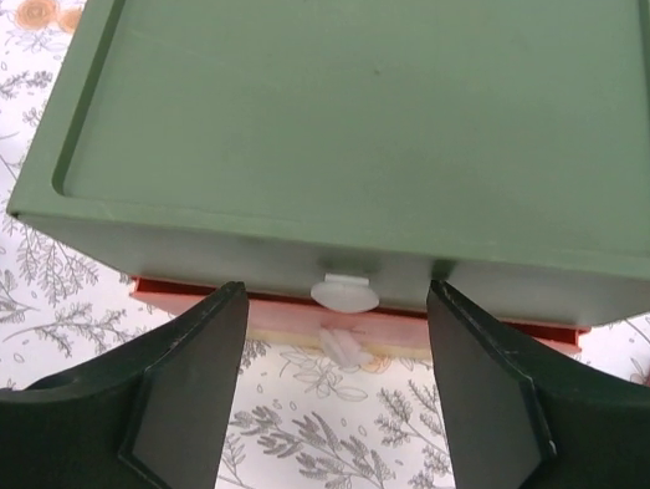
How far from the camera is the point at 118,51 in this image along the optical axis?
0.150 meters

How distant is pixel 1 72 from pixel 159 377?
0.465 meters

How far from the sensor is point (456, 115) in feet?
0.446

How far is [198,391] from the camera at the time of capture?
0.100 m

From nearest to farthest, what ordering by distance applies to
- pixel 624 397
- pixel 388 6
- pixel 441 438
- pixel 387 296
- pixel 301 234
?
pixel 624 397
pixel 301 234
pixel 388 6
pixel 387 296
pixel 441 438

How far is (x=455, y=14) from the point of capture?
0.481ft

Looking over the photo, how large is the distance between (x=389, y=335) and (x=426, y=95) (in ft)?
0.423

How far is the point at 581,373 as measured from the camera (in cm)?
7.9

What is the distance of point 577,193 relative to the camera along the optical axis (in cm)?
12.7

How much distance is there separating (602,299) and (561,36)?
7.9cm

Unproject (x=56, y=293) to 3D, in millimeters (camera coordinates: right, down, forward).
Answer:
(-195, 35, 360)

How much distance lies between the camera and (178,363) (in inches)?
3.50

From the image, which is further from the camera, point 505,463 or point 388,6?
point 388,6

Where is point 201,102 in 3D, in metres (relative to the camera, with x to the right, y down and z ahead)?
(-0.036, -0.041, 0.142)

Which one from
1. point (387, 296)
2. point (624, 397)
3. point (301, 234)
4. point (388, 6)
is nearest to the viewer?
point (624, 397)

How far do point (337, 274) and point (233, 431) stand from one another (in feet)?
0.705

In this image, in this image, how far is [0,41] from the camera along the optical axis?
43.9 cm

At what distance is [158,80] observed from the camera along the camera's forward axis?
5.73 inches

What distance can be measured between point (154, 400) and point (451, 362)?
0.069 metres

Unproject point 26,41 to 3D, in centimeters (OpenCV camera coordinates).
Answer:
(-26.7, -18.2, 43.7)

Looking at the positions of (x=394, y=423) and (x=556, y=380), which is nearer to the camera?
(x=556, y=380)

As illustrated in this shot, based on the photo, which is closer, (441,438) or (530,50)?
(530,50)

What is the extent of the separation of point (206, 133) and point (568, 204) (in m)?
0.101
